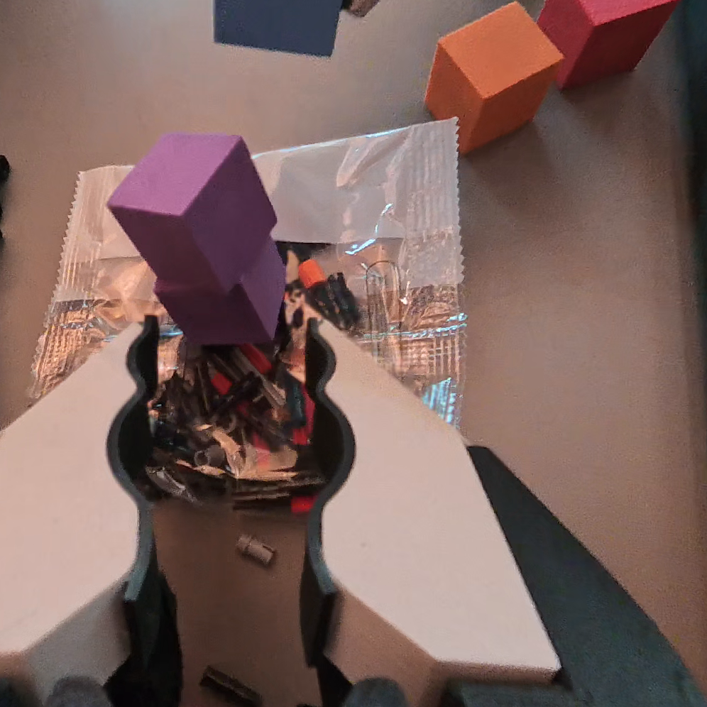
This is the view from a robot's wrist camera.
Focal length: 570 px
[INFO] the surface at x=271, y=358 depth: 16 cm
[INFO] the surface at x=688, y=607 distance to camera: 16 cm
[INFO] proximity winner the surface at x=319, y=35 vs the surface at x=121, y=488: the surface at x=121, y=488
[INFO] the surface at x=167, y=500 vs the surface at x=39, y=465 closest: the surface at x=39, y=465
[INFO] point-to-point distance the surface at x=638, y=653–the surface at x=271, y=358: 11 cm
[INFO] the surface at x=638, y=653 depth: 7 cm
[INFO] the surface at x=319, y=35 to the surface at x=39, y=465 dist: 10 cm
